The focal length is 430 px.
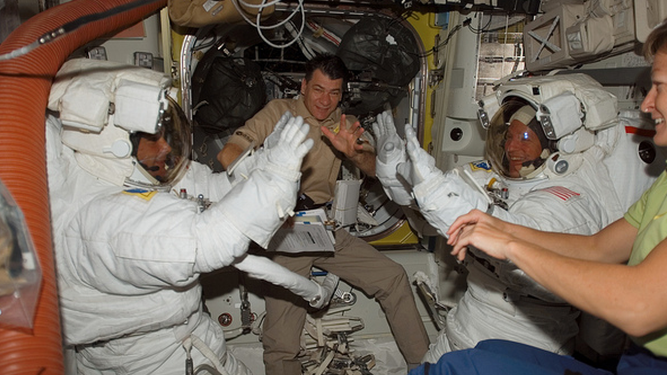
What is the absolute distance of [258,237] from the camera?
156 cm

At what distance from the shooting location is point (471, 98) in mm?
2806

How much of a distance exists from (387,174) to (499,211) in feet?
2.29

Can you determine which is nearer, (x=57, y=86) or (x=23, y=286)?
(x=23, y=286)

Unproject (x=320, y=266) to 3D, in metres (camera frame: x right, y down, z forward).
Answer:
(-0.09, 0.54, 2.90)

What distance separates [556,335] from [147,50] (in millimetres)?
2595

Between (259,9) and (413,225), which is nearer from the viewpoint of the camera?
(259,9)

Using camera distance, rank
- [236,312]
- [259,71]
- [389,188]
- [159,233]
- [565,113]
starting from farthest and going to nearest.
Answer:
[259,71], [236,312], [389,188], [565,113], [159,233]

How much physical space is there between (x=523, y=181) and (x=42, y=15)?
2.17m

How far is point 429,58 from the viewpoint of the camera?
118 inches

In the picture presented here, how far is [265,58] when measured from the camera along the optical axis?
150 inches

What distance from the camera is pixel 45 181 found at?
4.62 ft

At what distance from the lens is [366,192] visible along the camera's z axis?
3.57m

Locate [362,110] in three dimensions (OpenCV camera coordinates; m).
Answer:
(0.23, -0.61, 3.36)

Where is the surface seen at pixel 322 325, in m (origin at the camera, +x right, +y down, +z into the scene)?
(-0.07, 0.93, 2.89)

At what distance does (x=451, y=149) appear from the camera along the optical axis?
2963 millimetres

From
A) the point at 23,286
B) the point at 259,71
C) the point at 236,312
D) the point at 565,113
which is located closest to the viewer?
the point at 23,286

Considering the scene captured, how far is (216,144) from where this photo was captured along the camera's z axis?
364cm

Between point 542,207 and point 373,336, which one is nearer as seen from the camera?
point 542,207

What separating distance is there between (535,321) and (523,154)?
0.78m

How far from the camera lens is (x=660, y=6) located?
179 cm

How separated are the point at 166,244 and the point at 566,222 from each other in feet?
5.07

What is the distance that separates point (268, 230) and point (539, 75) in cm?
217
